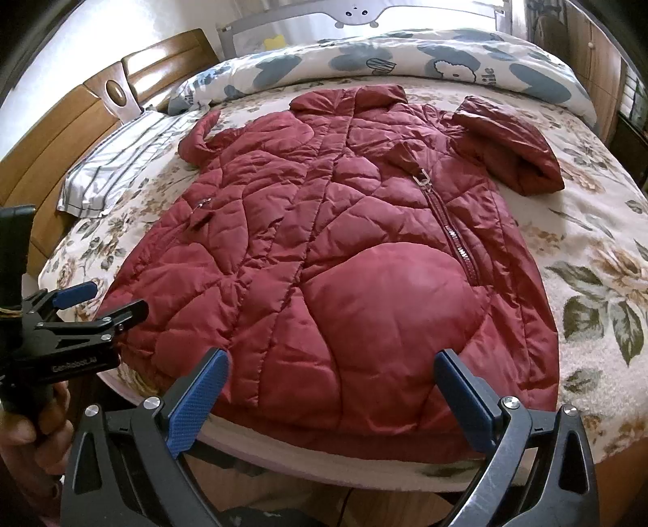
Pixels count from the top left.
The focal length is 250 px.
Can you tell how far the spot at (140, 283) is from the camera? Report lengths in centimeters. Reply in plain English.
Roughly 23.4 cm from the viewpoint.

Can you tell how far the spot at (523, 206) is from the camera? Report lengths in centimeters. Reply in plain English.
Roughly 24.8 cm from the viewpoint.

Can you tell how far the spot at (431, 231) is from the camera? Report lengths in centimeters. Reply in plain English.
Roughly 21.9 cm from the viewpoint.

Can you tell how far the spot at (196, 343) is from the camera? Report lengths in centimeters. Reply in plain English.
Roughly 17.3 cm from the viewpoint.

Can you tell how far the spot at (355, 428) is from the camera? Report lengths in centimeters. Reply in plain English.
Roughly 13.1 cm from the viewpoint.

